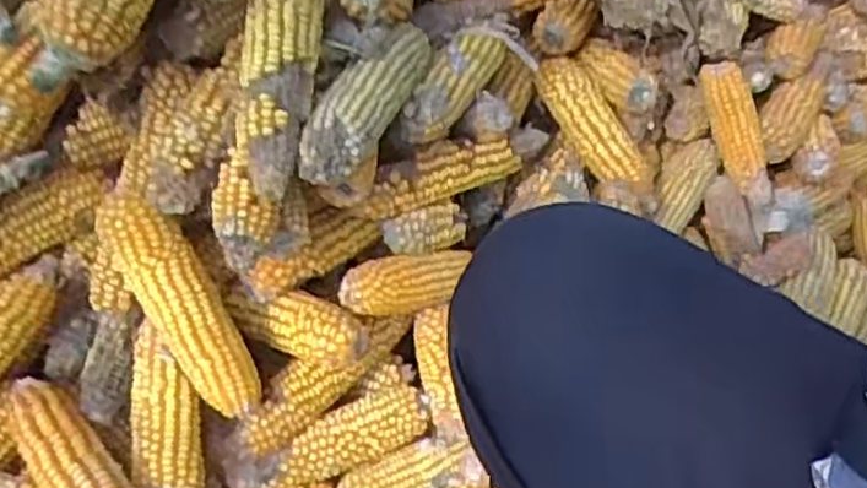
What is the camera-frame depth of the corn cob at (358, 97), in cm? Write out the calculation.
Edges: (410, 24), (312, 185)
True size across the view ≈ 13.7 cm
Size in the image = √((410 − 312)² + (185 − 24)²) = 188 px
Focal length ≈ 900 px
Distance = focal length × true size ÷ size in the image = 900 × 13.7 ÷ 188 = 65.6 cm
